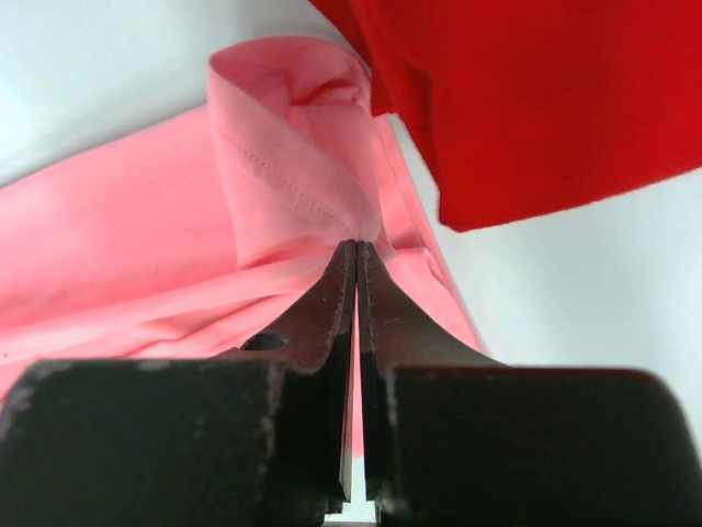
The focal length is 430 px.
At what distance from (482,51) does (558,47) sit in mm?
16

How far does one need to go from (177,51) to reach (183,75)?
0.012 metres

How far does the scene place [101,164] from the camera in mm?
215

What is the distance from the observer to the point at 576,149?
0.319ft

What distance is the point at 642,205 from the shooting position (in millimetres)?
205

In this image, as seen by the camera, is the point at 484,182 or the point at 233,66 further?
the point at 233,66

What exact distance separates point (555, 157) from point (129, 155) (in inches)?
7.97

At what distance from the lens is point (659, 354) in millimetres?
222

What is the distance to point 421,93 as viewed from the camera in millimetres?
97

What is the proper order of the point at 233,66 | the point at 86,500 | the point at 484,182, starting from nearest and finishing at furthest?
the point at 86,500 → the point at 484,182 → the point at 233,66

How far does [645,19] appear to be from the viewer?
86 millimetres

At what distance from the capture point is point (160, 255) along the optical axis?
227 millimetres

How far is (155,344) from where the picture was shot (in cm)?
25.2

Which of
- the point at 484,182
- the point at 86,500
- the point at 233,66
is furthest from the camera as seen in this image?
the point at 233,66

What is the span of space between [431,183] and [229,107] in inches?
4.04

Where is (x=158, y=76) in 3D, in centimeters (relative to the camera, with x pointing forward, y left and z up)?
(20.6, 10.0, 9.8)

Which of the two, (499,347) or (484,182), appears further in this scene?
(499,347)

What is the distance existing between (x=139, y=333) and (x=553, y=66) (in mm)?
252

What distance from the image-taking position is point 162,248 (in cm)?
22.6

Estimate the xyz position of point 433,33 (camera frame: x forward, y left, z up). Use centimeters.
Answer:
(9.0, -1.6, 5.2)

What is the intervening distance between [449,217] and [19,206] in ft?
0.786

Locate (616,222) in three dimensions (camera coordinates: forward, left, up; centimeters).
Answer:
(20.7, -12.9, 2.5)

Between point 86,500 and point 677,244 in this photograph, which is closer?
point 86,500
